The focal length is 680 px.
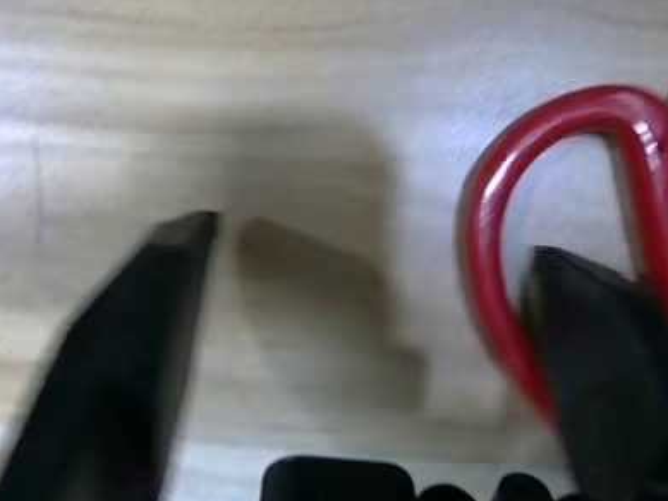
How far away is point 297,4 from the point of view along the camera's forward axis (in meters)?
0.124

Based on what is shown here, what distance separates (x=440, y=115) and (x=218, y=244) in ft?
0.157

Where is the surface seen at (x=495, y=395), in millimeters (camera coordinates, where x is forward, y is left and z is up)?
(125, -29, -27)

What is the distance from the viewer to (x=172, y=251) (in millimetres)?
98

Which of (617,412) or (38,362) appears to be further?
(38,362)

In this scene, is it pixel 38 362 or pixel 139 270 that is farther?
pixel 38 362

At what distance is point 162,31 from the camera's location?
0.418 feet

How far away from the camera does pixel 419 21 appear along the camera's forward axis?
0.122m

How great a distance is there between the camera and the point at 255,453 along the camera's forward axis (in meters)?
0.131

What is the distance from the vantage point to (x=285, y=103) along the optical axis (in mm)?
126

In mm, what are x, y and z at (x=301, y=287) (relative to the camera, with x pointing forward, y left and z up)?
(128, 7, -7)

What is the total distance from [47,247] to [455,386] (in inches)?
3.26

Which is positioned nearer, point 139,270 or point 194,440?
point 139,270

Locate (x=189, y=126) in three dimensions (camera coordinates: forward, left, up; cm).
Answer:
(12.8, 2.8, 2.4)

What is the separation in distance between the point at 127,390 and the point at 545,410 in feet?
0.253

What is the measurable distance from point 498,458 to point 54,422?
8.3cm

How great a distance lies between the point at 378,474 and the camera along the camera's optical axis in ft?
0.220

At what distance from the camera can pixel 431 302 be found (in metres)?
0.125

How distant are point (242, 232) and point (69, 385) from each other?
0.058 meters

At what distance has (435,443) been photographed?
0.416 feet

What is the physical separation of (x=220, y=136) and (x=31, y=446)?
0.241 feet
